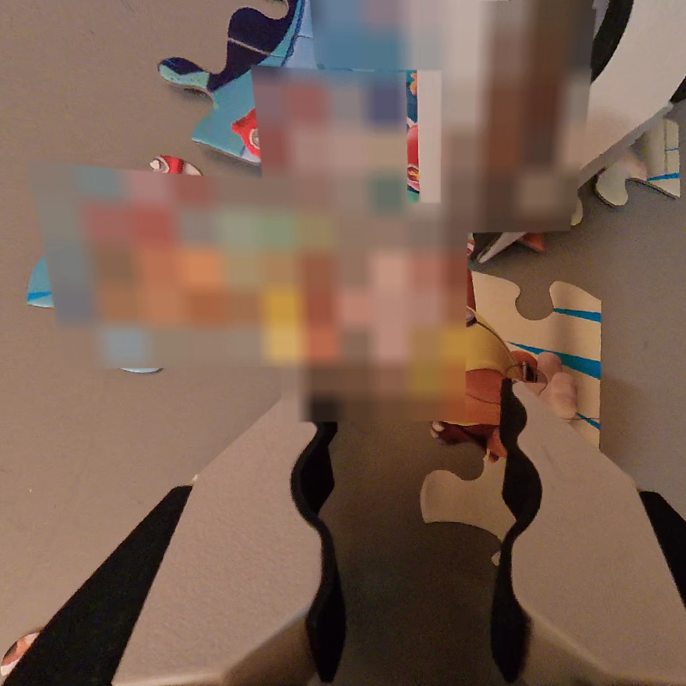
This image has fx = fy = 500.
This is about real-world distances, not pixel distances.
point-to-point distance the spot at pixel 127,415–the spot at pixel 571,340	14.2 centimetres.
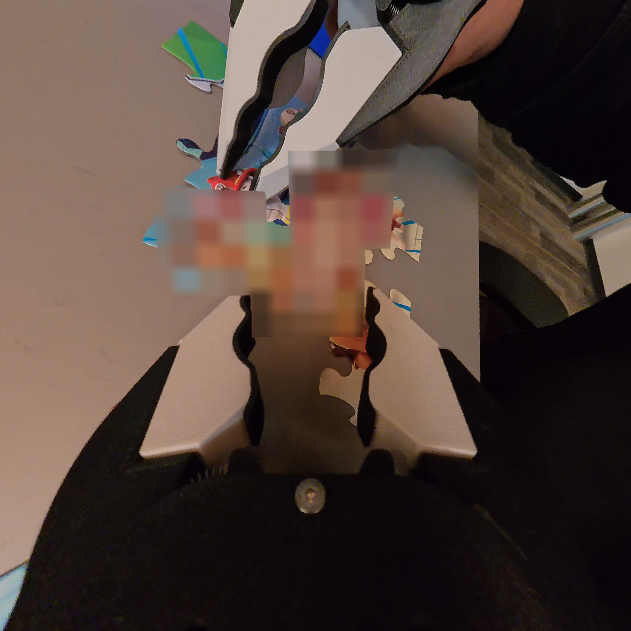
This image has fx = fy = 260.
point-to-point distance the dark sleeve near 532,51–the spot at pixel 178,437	27.3 centimetres.
